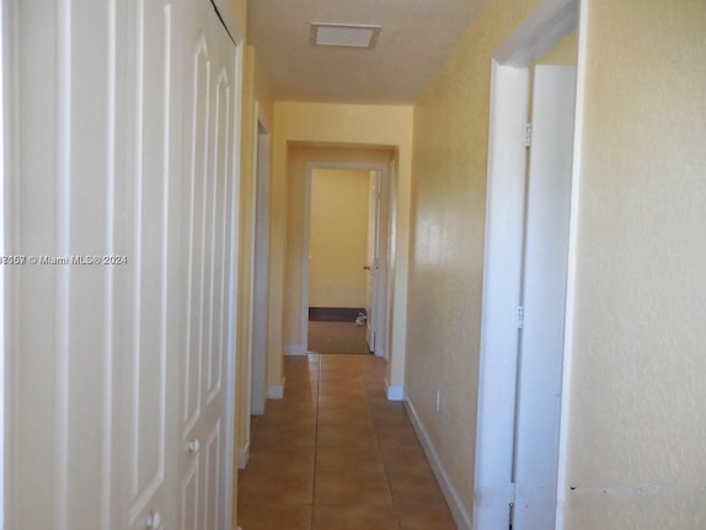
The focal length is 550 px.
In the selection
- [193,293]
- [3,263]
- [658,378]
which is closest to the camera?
[3,263]

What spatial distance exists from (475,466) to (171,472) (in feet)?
4.88

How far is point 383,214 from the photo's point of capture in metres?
6.02

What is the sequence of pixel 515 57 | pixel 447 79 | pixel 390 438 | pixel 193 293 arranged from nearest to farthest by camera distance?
pixel 193 293 < pixel 515 57 < pixel 447 79 < pixel 390 438

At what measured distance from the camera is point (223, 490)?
2.11 meters

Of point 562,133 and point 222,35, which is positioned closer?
point 222,35

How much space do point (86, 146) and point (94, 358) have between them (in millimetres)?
325

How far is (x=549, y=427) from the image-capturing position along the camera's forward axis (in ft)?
7.57

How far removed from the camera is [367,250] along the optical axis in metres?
8.51

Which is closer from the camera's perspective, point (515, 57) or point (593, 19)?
point (593, 19)

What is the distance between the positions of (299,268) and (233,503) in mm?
3769

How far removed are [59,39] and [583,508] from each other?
1423 mm

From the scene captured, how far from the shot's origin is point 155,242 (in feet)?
3.78

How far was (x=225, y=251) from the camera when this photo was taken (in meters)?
2.06

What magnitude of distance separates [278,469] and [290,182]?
131 inches

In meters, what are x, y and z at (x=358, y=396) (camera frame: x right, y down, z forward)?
(0.05, 1.15, 4.81)

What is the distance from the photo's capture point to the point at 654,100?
106cm

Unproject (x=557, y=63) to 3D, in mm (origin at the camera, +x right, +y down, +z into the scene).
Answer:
(890, -877, 2362)

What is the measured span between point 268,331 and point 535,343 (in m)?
2.73

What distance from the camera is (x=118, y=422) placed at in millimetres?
982

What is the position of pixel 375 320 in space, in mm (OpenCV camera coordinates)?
(265, 640, 6353)

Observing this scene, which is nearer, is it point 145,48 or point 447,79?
point 145,48

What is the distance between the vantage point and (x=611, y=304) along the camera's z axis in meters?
1.22
